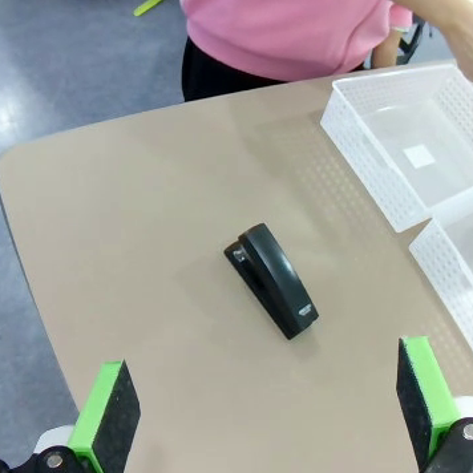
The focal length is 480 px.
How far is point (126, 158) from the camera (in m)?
0.551
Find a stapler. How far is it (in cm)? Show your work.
Pixel: (271, 282)
Endpoints: (241, 234), (308, 326)
Size in the image = √((308 - 241)² + (326 - 234)²) = 114 px
Physical size ≈ 11.4 cm
Distance from the camera = focal length · physical size / size in the image = 480 · 11.4 / 114 = 48.0 cm
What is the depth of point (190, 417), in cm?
42.3
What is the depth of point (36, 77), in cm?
175.8
